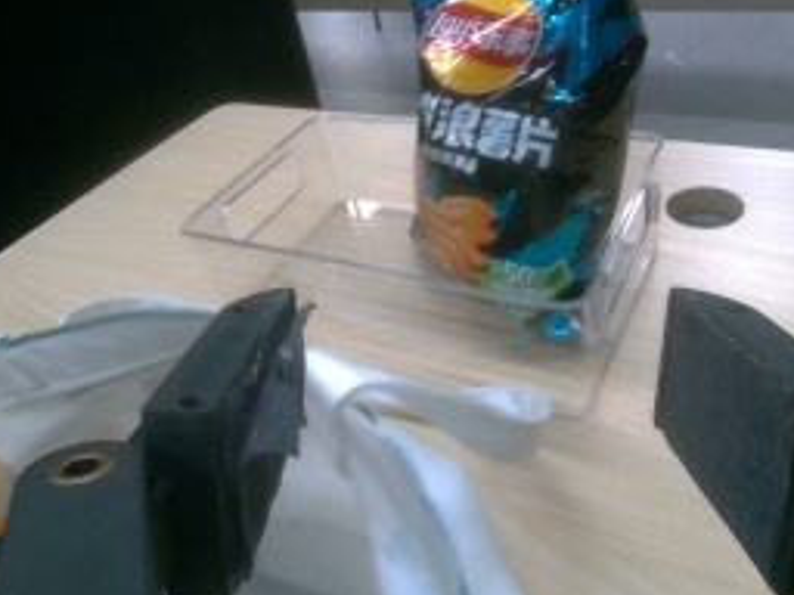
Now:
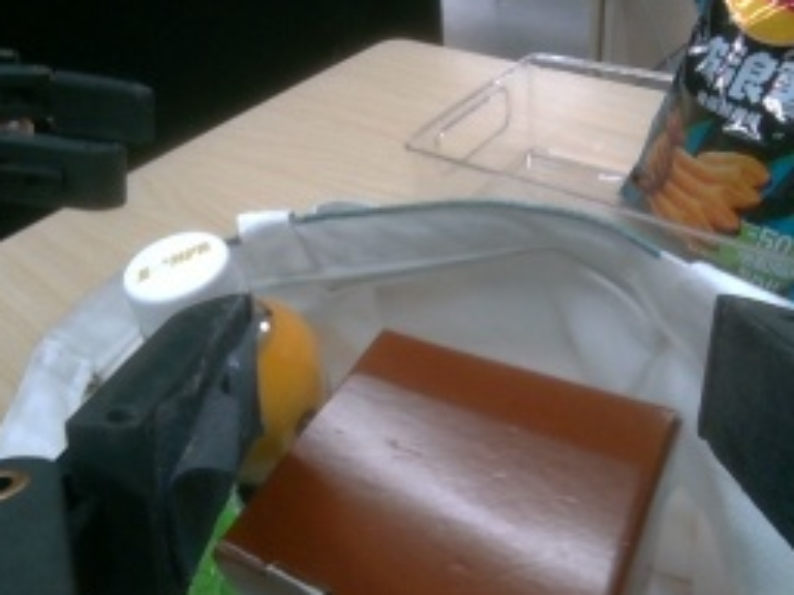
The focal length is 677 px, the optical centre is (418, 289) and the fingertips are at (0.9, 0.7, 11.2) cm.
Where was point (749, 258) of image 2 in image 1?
[501, 290]
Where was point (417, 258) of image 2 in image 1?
[124, 363]
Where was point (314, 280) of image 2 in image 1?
[45, 395]
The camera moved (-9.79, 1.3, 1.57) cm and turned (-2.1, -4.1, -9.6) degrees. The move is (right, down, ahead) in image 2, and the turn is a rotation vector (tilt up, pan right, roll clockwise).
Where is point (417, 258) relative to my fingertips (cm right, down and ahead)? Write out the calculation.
In image 1: (124, 363)
Lens distortion: small
Corrected for the turn = (124, 363) rotated by (2.1, 4.1, 9.6) degrees = (174, 292)
Parallax in x = 174 − 417 = -243 px
Pixels from centre = 174 − 418 = -244 px
Depth = (focal length × move right − pixels from centre × move ahead) ÷ parallax = (677 × (-9.79) − (-244) × 1.57) ÷ (-243) = (-6627.83 − (-383.08)) ÷ (-243) = -6244.75 ÷ (-243) = 25.7 cm
Right of the camera = (x − centre x) × depth ÷ focal length = (417 − 418) × 25.7 ÷ 677 = 0.0 cm
Down from the camera = (y − centre y) × depth ÷ focal length = (258 − 289) × 25.7 ÷ 677 = -1.2 cm
Offset = (right, down, depth) − fingertips = (0.0, -1.2, 25.7) − (0.9, 0.7, 11.2) = (-0.9, -1.9, 14.5) cm
Is that point where the fingertips would close? no
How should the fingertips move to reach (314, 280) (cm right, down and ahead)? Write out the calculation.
In image 1: (45, 395)
Lens distortion: small
Corrected for the turn = (45, 395) rotated by (2.1, 4.1, 9.6) degrees = (97, 309)
Parallax in x = 97 − 314 = -217 px
Pixels from centre = 97 − 418 = -321 px
Depth = (focal length × move right − pixels from centre × move ahead) ÷ parallax = (677 × (-9.79) − (-321) × 1.57) ÷ (-217) = (-6627.83 − (-503.97)) ÷ (-217) = -6123.86 ÷ (-217) = 28.2 cm
Right of the camera = (x − centre x) × depth ÷ focal length = (314 − 418) × 28.2 ÷ 677 = -4.3 cm
Down from the camera = (y − centre y) × depth ÷ focal length = (280 − 289) × 28.2 ÷ 677 = -0.4 cm
Offset = (right, down, depth) − fingertips = (-4.3, -0.4, 28.2) − (0.9, 0.7, 11.2) = (-5.2, -1.1, 17.0) cm
Is that point where the fingertips would close? no
